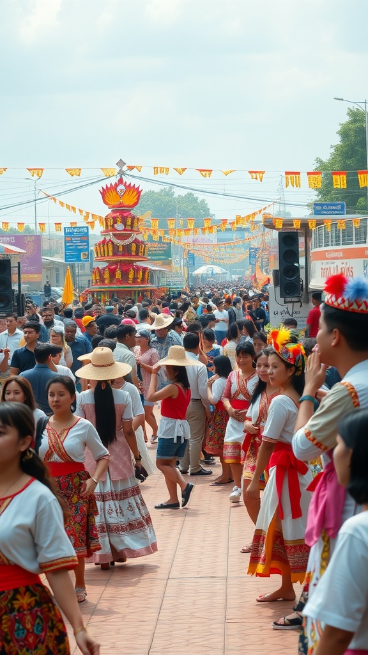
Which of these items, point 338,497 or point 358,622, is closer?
point 358,622

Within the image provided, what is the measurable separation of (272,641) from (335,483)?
2.57 meters

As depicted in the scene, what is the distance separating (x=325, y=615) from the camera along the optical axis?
92.8 inches

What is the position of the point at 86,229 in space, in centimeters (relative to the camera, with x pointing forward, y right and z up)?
(4056, -464, 464)

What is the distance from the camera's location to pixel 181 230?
4222 cm

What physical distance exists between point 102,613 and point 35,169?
72.5 ft

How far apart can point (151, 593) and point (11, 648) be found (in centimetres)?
337

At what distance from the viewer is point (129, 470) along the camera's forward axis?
703cm

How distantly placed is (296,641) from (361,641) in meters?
3.06

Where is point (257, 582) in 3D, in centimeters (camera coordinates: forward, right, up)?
(663, 57, -198)

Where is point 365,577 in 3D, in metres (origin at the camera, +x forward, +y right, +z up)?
(2.30, 0.49, -0.67)

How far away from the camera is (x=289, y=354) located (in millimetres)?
5359

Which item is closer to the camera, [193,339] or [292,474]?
[292,474]

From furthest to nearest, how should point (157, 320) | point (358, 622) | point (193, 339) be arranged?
point (157, 320), point (193, 339), point (358, 622)

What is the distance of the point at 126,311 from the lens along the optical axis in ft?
58.9

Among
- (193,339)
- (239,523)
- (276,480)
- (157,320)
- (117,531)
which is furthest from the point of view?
(157,320)

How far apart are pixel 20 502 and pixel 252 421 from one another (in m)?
4.07

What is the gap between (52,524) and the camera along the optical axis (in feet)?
10.4

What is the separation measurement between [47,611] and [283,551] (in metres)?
2.74

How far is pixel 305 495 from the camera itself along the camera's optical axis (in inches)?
219

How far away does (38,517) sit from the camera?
3.16 m

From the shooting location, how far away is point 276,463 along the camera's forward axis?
557 centimetres

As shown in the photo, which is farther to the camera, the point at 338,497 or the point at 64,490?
the point at 64,490
